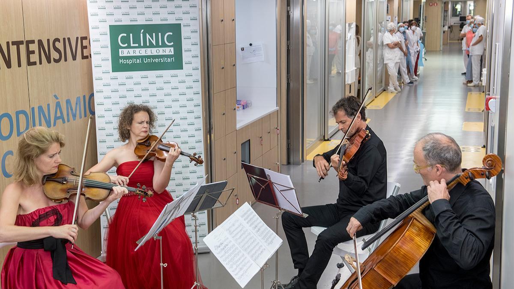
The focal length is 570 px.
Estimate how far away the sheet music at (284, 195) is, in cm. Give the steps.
Opposite edges: (265, 169), (303, 216)
Physical size ≈ 36.8 cm
Apparent size = √((303 − 265)² + (216 − 169)²) = 60 px
Distance = focal length × physical size ÷ apparent size = 570 × 36.8 ÷ 60 = 349.6 cm
